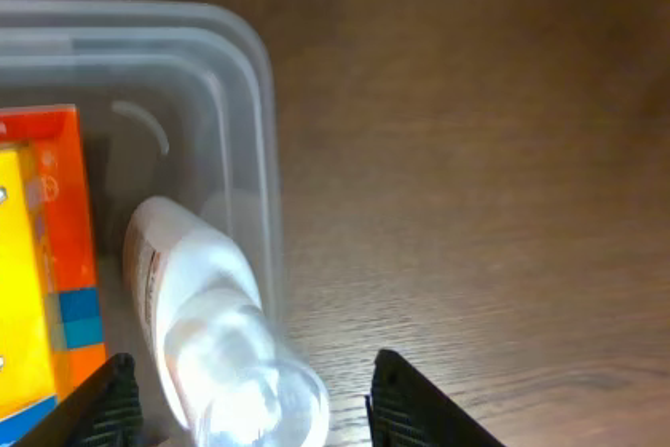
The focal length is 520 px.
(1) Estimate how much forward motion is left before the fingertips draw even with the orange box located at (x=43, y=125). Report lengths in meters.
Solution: Estimated 0.103 meters.
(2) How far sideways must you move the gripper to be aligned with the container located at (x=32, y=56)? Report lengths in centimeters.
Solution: From here, 9.5 centimeters to the left.
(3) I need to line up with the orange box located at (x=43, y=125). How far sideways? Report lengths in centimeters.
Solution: Probably 7.5 centimeters to the left.
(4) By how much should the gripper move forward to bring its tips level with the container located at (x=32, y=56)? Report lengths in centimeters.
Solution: 15.1 centimeters along the approach axis.
